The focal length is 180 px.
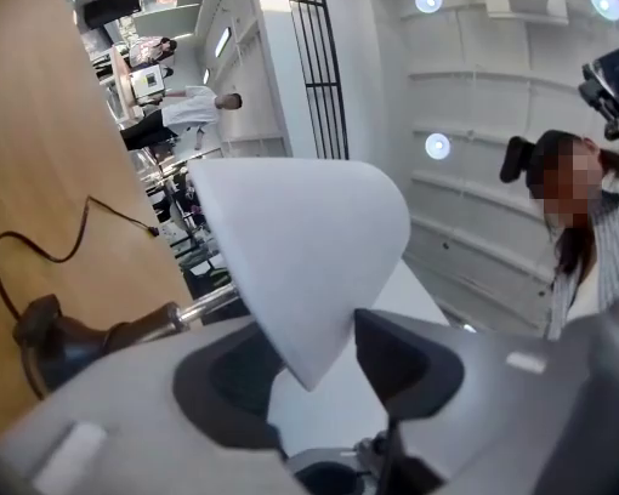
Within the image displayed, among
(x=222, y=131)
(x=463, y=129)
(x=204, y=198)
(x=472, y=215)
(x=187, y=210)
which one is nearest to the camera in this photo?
(x=204, y=198)

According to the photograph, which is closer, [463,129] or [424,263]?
[463,129]

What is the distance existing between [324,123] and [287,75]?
103.2 cm

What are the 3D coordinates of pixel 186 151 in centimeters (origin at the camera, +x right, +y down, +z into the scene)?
(-394.2, -296.2, 461.9)

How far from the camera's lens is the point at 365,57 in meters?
2.320

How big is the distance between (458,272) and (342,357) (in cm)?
428.5

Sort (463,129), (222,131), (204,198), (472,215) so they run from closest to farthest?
(204,198) < (463,129) < (472,215) < (222,131)

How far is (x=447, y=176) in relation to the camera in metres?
3.455

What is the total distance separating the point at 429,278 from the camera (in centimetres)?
512.6

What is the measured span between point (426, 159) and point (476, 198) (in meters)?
1.490

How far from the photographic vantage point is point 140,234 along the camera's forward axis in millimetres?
384

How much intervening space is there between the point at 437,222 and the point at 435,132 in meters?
2.276

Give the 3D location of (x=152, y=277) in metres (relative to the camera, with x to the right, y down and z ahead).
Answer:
(-0.382, 0.083, 0.368)

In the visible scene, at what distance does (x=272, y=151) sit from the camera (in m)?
3.019

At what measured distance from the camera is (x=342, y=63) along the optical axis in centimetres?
219.5

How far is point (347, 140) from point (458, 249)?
3868 mm

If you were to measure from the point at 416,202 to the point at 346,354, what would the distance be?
4.264 metres

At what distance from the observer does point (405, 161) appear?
13.774 feet

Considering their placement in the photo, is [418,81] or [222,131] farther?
[222,131]

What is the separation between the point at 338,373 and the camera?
6.286 ft

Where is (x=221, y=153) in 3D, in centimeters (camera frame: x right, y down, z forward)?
(-301.4, -313.5, 530.9)

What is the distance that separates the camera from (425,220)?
14.594 ft

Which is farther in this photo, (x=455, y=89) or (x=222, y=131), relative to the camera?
(x=222, y=131)
